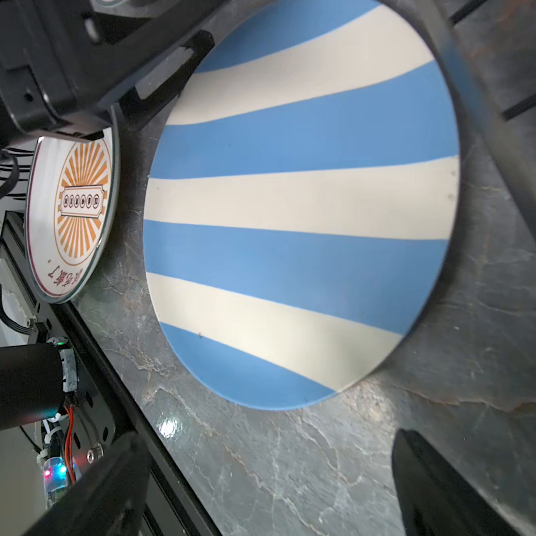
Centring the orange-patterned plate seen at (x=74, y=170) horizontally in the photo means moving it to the right.
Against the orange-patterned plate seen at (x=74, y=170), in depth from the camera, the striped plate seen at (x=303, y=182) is closer.
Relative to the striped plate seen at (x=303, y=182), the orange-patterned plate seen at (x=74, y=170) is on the left in the image.
